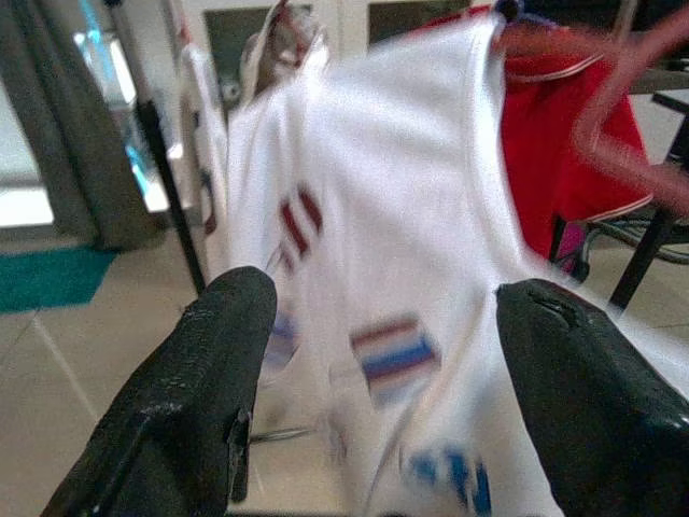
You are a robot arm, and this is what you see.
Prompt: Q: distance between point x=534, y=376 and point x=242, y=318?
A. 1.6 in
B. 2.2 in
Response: B.

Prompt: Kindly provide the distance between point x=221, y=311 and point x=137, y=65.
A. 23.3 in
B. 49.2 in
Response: A.

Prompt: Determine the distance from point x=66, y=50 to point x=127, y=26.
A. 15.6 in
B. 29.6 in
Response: B.

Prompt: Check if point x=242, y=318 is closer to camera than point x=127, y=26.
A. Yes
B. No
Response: A.

